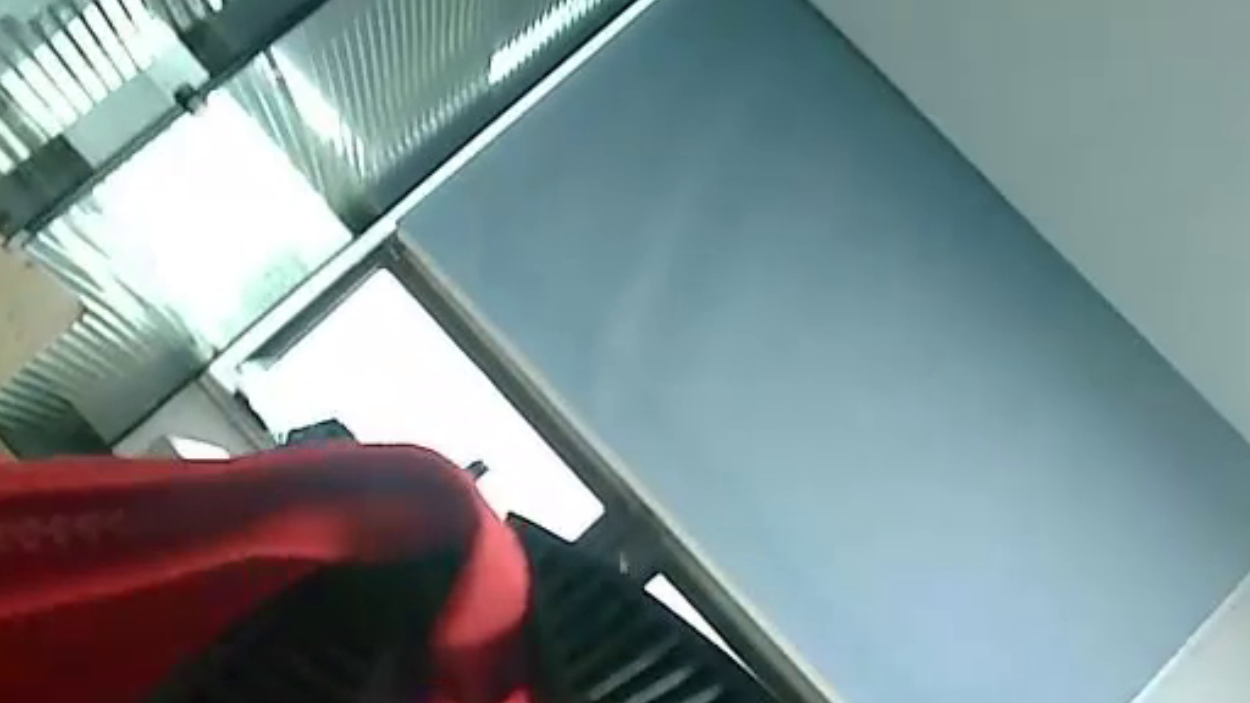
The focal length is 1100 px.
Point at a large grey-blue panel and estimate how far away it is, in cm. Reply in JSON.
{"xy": [819, 347], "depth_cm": 214.3}
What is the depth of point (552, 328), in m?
2.15
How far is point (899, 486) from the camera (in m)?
2.14
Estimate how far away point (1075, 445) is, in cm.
213.7
